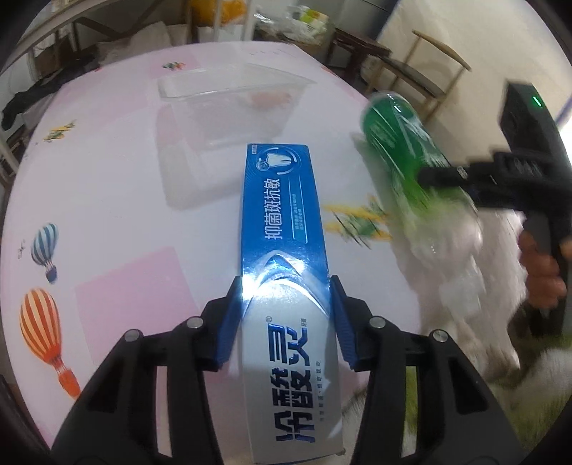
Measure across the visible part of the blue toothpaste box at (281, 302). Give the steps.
Real size ≈ 4.4 cm
Endpoints: (242, 305), (330, 299)
Apparent size = sqrt((330 - 242)^2 + (305 - 299)^2) = 88 px
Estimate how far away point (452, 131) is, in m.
1.090
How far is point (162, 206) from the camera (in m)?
0.157
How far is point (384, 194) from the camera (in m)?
0.213
